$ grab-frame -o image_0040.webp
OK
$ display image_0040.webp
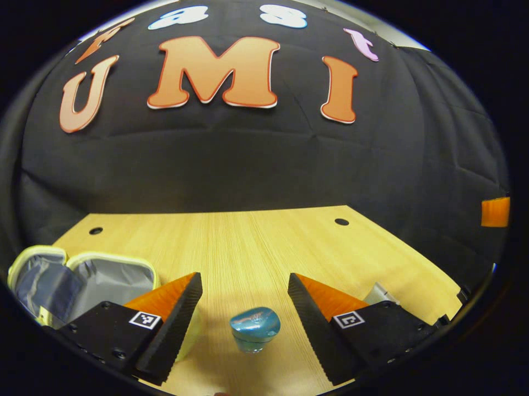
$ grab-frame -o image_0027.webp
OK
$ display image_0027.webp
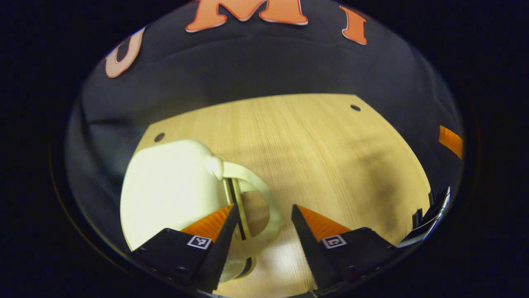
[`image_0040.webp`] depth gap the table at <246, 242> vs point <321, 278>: 12.1 centimetres.
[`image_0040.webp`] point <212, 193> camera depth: 55.8 centimetres.
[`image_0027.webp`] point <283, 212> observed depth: 22.1 centimetres.
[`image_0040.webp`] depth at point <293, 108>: 48.7 centimetres.
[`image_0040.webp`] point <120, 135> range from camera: 36.8 centimetres.
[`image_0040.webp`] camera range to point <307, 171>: 60.9 centimetres.
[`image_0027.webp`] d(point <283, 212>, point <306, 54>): 50.9 centimetres.
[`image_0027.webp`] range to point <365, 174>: 24.1 centimetres.
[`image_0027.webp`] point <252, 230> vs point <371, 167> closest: Point <252, 230>.
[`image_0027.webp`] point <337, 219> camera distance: 19.0 centimetres.
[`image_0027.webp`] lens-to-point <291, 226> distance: 20.1 centimetres.
